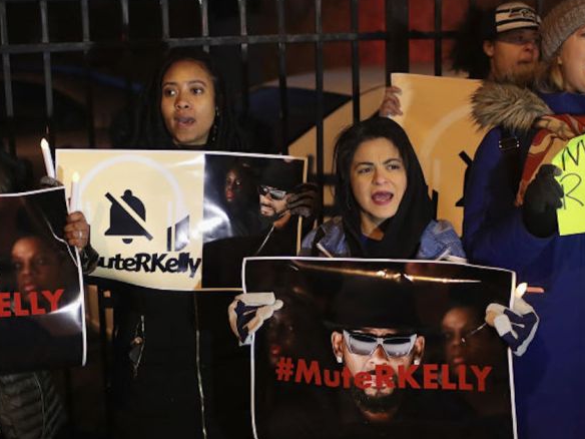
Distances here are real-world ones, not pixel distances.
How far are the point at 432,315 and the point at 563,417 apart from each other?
566 millimetres

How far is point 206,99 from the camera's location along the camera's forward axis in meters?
3.29

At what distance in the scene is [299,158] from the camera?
3.34m

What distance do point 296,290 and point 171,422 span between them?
749 millimetres

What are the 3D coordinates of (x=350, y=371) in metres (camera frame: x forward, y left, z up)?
(2.81, -0.17, -0.45)

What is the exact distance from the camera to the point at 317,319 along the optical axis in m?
2.84

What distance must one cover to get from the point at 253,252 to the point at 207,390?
1.67ft

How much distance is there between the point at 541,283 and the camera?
9.55 ft

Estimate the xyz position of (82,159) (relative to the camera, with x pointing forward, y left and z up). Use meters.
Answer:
(3.32, 0.74, 0.21)

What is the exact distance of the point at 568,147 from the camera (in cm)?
273

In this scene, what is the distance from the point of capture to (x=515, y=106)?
113 inches

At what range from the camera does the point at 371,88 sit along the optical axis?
20.5ft

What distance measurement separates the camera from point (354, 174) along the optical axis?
293 cm

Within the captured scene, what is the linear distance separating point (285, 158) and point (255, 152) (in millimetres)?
209

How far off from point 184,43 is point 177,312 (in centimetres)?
115

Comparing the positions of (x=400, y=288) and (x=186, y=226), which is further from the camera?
(x=186, y=226)

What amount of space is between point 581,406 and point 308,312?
90 centimetres

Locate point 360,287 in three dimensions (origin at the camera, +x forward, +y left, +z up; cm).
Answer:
(279, -20, -20)

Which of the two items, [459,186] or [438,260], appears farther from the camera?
[459,186]

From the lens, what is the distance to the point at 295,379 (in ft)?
9.36
